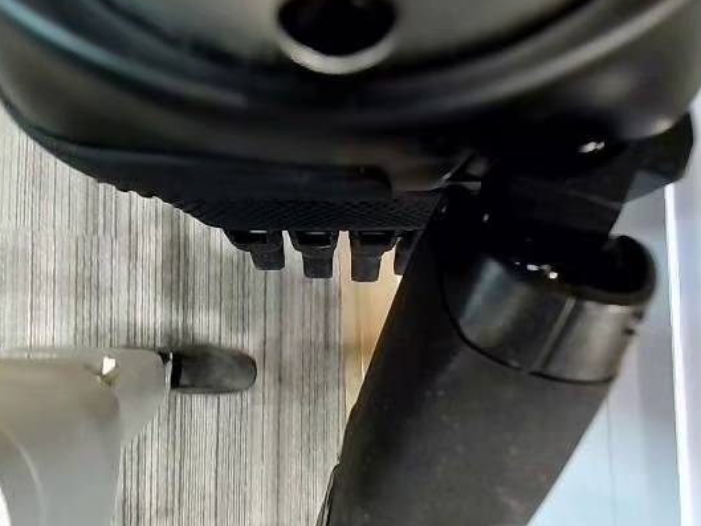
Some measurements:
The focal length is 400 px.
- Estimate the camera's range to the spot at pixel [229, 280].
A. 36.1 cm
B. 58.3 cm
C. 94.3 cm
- B
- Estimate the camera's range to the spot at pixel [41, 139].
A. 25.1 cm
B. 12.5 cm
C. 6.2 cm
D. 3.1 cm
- C
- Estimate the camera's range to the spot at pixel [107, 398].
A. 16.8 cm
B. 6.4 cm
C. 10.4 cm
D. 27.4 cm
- D
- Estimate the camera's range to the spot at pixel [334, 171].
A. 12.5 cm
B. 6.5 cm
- B
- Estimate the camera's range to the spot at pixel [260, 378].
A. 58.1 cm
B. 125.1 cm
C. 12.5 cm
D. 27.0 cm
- A
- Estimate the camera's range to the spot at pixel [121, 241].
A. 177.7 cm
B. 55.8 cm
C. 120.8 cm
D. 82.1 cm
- B
